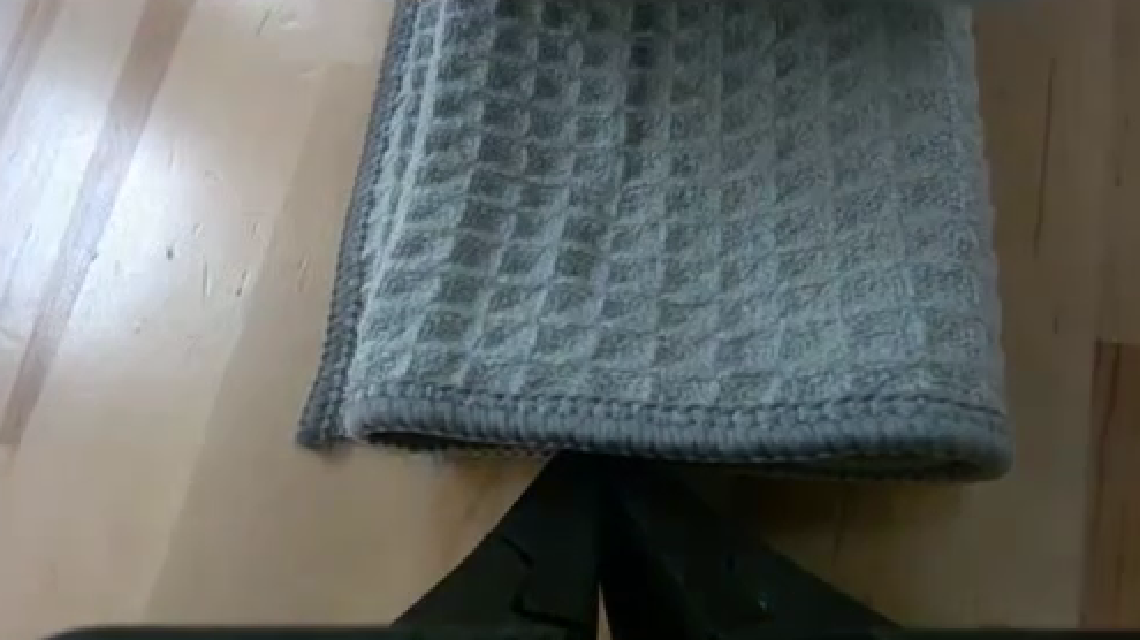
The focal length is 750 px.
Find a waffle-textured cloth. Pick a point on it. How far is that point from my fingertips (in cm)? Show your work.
Where the fingertips would meet: at (611, 479), depth ~ 11.0 cm
Waffle-textured cloth: at (666, 272), depth ~ 9.7 cm
Forward = object depth - fingertip depth = 9.7 - 11.0 = -1.3 cm
Right of the fingertips ~ 0.6 cm
Down from the fingertips ~ -2.9 cm
Straight-line distance = sqrt(forward**2 + right**2 + down**2) = sqrt((-1.3)**2 + 0.6**2 + (-2.9)**2) = 3.2 cm
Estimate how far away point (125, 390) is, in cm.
11.9
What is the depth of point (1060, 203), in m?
0.088
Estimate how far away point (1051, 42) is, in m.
0.093
